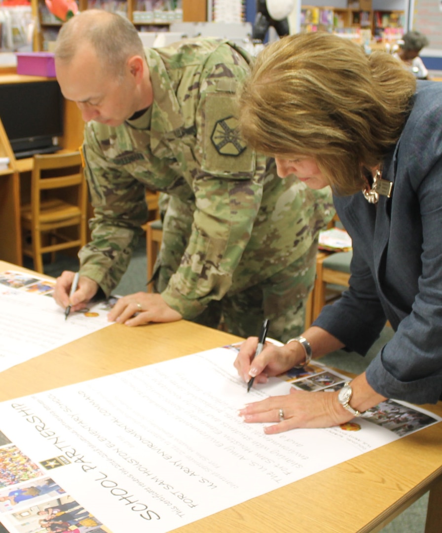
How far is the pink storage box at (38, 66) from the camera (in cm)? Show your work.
Endpoints: (16, 64), (54, 64)
Physical span ≈ 26.3 cm
Apparent span = 54 − 16 = 38 px
Focal length ≈ 630 px
Depth = focal length × physical span ÷ apparent span = 630 × 26.3 ÷ 38 = 436.0 cm
